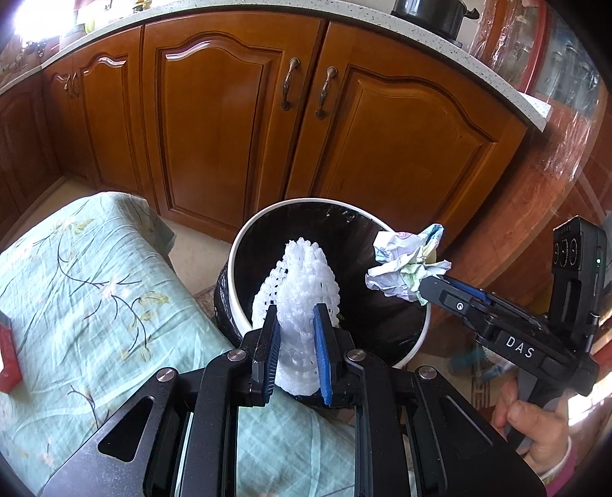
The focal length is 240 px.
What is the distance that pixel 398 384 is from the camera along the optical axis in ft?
0.217

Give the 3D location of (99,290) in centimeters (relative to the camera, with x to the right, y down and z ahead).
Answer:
(-18.2, 3.7, 16.2)

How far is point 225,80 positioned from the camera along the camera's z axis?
37.4cm

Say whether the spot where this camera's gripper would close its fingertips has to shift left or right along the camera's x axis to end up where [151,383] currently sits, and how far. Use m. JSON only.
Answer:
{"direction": "left", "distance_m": 0.046}

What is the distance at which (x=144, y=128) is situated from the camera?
1.636 feet

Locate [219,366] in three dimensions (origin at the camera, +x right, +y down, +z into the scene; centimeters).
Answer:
(-2.6, 3.9, 7.1)

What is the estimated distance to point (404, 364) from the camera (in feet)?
0.505

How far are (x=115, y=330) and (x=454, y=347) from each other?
90.0 cm

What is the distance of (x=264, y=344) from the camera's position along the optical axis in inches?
3.34

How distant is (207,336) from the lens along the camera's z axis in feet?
0.549

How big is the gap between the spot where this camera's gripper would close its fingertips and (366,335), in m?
0.175

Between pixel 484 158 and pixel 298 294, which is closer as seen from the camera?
pixel 298 294

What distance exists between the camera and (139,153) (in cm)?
56.9

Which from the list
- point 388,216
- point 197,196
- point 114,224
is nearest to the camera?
point 114,224

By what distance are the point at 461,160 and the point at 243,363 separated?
0.504 meters

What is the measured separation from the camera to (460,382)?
582 millimetres

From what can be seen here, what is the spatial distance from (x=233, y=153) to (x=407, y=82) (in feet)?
1.325

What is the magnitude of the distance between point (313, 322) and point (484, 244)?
572mm

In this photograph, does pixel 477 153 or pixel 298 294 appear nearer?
pixel 298 294

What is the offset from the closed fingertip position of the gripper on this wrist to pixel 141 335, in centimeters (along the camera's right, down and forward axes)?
(-12.3, 3.3, 2.2)

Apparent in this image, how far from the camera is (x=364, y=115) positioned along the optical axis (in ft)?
1.221

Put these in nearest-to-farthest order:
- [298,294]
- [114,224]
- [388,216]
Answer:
[298,294], [114,224], [388,216]

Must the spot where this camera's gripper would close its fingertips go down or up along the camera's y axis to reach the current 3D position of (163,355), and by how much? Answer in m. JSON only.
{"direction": "down", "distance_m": 0.044}

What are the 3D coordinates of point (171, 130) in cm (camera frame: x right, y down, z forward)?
(-31.6, -31.0, 49.2)

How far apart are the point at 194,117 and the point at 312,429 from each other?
600 mm

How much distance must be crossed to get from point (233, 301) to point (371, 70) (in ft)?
1.367
